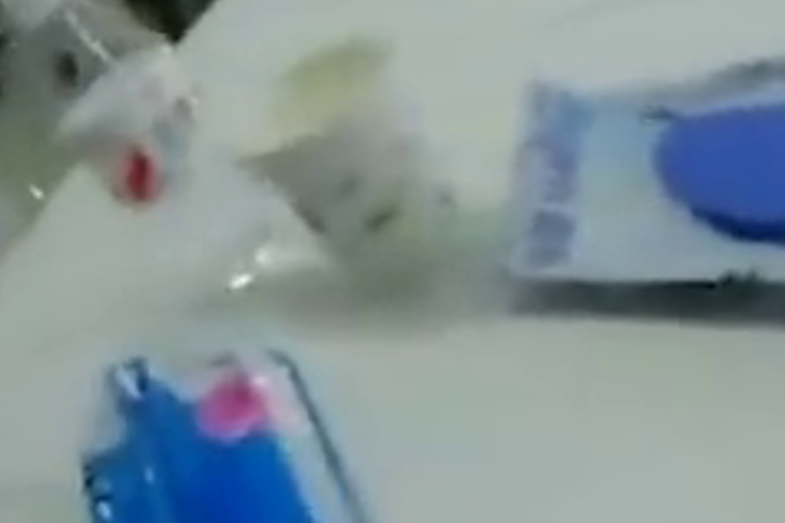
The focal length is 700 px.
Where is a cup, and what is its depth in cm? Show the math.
Pixel: (336, 150)
Edge pixels: (287, 194), (414, 139)
Size in pixels = √((414 − 287)² + (194 − 139)²) = 138 px
Actual size ≈ 4.7 cm
Distance = focal length × actual size ÷ size in pixels = 700 × 4.7 ÷ 138 = 23.8 cm
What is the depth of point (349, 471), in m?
0.225
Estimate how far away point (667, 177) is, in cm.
23.3
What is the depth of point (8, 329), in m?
0.429
